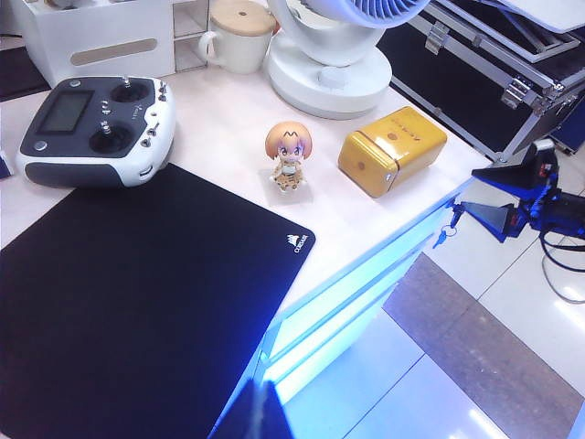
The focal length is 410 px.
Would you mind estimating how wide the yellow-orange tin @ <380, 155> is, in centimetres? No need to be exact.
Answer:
9 cm
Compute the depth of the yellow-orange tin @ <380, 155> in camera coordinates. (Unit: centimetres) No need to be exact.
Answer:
53 cm
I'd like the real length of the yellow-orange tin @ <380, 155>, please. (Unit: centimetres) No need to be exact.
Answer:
15 cm
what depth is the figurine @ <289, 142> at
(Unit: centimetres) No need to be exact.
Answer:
47 cm
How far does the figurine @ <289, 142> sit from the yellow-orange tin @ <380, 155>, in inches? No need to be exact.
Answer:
5 in
